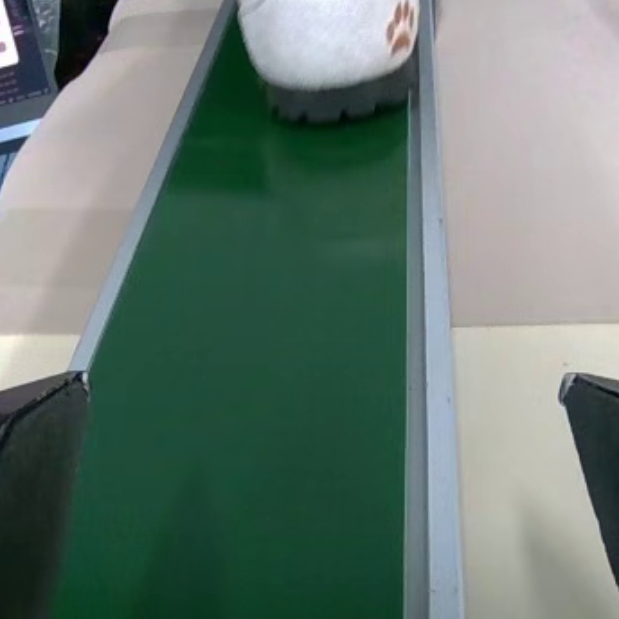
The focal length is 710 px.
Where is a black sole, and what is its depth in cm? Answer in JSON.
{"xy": [355, 101], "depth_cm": 24.0}
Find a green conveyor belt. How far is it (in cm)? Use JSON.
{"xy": [227, 609], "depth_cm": 12.3}
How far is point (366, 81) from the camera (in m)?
0.238
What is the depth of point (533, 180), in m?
0.310
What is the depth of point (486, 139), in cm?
33.9
